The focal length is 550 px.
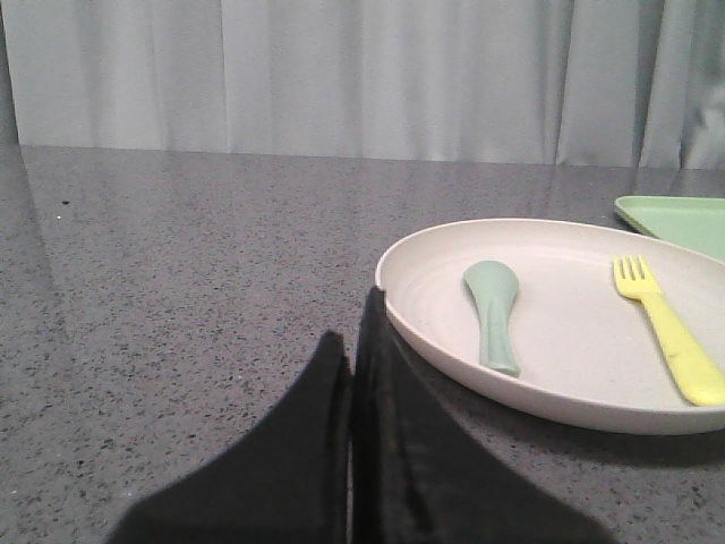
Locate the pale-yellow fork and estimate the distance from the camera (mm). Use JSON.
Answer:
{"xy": [667, 330], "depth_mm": 307}

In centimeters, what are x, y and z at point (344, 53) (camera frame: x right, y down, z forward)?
(-2.4, -24.6, 71.1)

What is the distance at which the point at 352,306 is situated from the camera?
1.150 feet

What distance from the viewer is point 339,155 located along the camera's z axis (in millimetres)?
760

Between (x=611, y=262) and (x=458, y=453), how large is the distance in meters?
0.36

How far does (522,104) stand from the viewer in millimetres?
727

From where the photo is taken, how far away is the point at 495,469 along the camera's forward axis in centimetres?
7.1

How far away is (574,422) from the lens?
232 millimetres

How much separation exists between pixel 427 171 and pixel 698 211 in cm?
29.4

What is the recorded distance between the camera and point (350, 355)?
299 millimetres

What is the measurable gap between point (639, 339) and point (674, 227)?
237mm

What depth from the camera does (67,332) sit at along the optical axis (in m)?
0.31

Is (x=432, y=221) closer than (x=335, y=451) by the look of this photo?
No

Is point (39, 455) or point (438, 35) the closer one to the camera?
point (39, 455)

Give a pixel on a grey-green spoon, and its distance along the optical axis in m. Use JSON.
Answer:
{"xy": [494, 315], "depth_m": 0.316}

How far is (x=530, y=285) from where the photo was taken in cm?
37.4

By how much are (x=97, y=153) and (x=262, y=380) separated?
58.0 cm

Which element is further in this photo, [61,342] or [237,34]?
[237,34]

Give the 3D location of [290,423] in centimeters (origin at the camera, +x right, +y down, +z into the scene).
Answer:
(-1.1, 2.6, 8.1)
